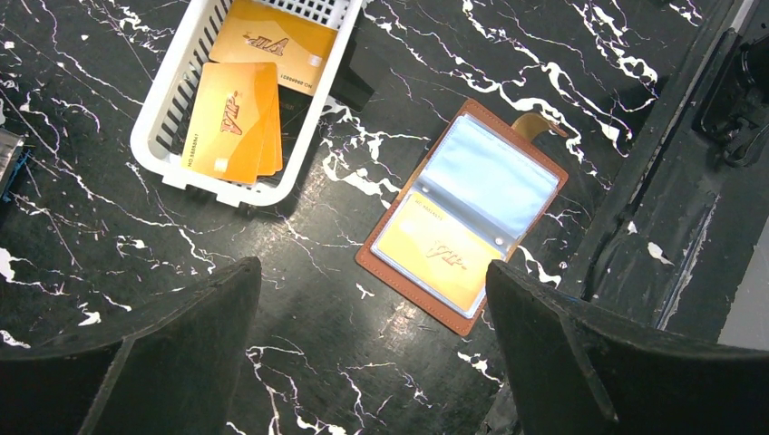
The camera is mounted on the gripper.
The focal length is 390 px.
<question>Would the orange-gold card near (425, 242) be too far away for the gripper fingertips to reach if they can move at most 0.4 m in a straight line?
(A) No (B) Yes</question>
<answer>A</answer>
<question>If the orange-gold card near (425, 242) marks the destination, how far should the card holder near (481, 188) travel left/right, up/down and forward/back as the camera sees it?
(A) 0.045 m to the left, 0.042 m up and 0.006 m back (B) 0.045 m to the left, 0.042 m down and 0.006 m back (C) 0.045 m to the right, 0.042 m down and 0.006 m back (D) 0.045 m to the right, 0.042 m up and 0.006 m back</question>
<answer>B</answer>
